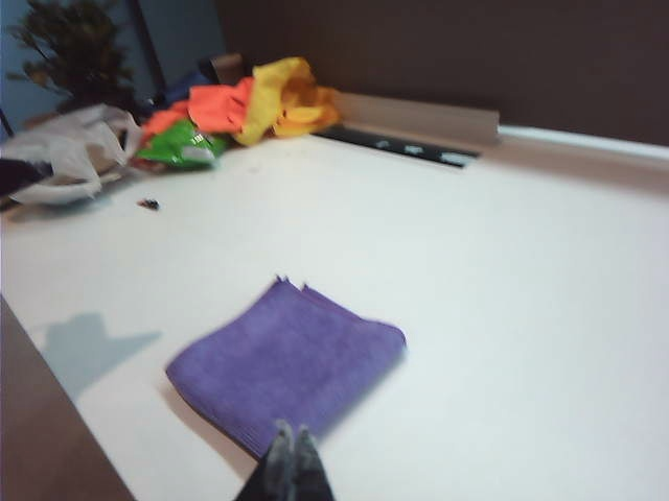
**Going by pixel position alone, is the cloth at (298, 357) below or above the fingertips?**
above

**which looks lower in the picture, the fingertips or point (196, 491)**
point (196, 491)

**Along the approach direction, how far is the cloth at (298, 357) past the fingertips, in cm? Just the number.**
23.7

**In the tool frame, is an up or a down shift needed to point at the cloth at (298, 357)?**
down

